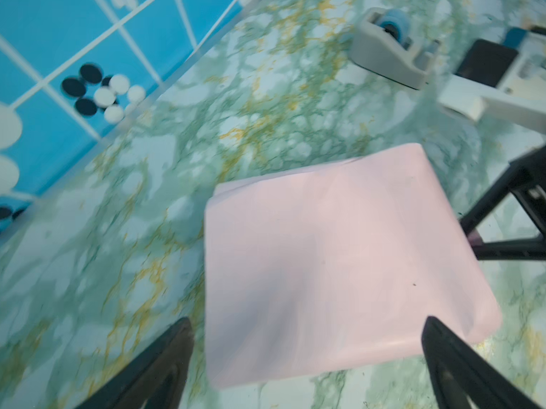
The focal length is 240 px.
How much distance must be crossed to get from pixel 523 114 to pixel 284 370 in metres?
0.229

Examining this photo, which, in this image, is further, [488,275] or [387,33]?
[387,33]

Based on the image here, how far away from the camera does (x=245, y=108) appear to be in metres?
0.346

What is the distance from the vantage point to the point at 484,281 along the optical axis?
0.153 m

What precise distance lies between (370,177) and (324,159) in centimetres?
11.0

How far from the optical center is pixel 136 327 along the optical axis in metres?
0.266

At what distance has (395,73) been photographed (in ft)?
1.024

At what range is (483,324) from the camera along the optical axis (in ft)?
0.483

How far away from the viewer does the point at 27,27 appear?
0.271 meters

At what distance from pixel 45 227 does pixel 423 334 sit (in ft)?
1.344

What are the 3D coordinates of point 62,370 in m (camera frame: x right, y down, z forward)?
(-0.200, 0.149, 0.267)

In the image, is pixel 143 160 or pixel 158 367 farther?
pixel 143 160

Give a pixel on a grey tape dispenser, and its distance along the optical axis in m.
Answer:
[389,49], 0.294 m

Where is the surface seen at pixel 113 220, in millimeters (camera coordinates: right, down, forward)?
(-188, 17, 315)

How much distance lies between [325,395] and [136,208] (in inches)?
11.14

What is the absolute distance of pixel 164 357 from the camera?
0.082m

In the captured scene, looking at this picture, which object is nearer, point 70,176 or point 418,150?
point 418,150

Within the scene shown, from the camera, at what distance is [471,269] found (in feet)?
0.514
